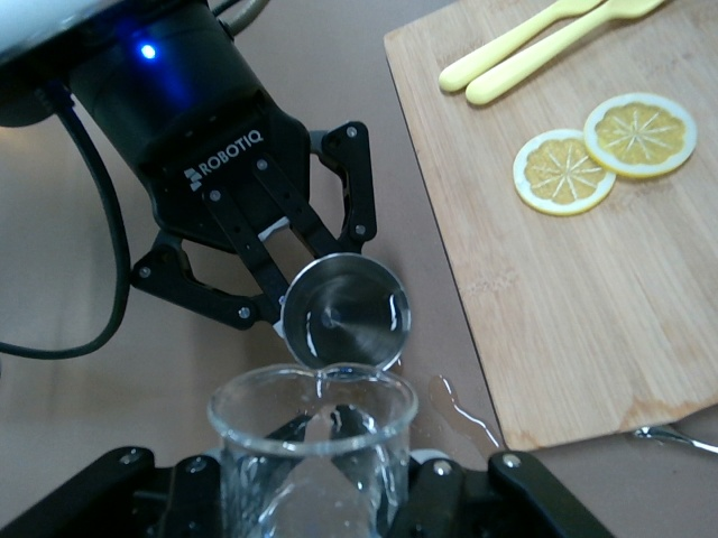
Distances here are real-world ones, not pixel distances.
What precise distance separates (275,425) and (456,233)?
17.6 cm

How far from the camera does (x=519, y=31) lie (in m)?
0.305

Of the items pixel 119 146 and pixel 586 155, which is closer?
pixel 119 146

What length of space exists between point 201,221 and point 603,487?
23.6cm

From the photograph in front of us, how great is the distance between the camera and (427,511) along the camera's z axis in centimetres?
9.1

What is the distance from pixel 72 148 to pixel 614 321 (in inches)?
22.79

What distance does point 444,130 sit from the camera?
307 mm

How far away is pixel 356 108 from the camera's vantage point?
1.214 ft

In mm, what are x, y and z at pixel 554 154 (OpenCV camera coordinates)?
(120, -73, 268)

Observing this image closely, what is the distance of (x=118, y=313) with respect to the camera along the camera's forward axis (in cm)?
22.3

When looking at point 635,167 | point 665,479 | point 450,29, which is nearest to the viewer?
point 665,479

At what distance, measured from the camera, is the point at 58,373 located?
38.7 cm

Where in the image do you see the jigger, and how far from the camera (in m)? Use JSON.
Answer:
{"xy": [344, 314], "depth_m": 0.173}

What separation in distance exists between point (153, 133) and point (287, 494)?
0.142 meters

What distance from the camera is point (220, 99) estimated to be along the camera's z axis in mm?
170

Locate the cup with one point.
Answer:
(313, 444)

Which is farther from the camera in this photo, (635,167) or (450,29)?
(450,29)

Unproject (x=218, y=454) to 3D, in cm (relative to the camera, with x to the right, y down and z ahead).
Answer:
(-3.8, 4.9, 11.4)

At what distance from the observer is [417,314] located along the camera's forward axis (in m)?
0.287
